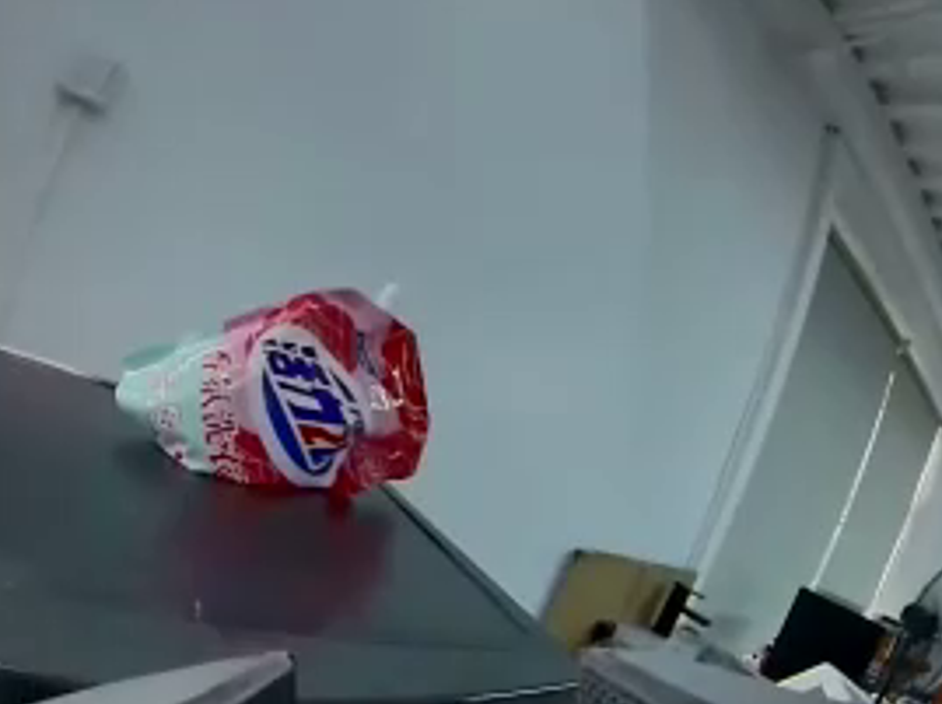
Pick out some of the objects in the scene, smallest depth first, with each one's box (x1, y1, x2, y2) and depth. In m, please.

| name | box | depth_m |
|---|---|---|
| red plastic snack bag | [116, 291, 431, 494] | 0.445 |
| cardboard box | [539, 550, 697, 651] | 1.422 |

